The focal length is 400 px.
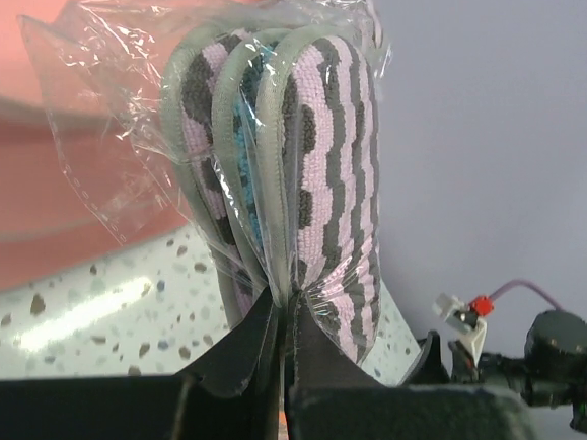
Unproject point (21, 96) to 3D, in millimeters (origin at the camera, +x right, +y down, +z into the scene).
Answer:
(-118, -54, 176)

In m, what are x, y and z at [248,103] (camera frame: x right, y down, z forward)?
(-0.013, -0.034, 0.116)

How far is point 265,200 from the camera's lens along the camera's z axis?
12.0 centimetres

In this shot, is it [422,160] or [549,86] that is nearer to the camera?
[549,86]

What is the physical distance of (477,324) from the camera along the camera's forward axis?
42.3cm

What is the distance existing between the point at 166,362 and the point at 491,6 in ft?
2.467

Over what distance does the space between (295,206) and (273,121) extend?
0.027 m

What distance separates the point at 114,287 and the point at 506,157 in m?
0.680

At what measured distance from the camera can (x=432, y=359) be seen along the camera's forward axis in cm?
49.1

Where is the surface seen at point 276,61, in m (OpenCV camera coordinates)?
(-0.005, -0.046, 0.115)

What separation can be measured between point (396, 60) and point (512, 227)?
1.293ft

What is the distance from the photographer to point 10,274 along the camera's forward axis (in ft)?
1.422

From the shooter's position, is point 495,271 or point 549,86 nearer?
point 549,86

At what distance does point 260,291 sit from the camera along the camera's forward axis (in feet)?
0.449

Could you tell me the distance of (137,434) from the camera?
31 millimetres

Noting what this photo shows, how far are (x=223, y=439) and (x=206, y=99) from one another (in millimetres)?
101

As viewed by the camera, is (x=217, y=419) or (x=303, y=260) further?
(x=303, y=260)

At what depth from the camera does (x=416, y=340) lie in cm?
94.0

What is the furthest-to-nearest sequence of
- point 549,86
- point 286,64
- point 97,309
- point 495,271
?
point 495,271 → point 549,86 → point 97,309 → point 286,64

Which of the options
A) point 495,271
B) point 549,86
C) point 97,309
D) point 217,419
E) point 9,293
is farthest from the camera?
point 495,271

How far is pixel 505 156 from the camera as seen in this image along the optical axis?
706 millimetres

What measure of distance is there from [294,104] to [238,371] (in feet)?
0.248

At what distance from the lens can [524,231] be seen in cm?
72.3
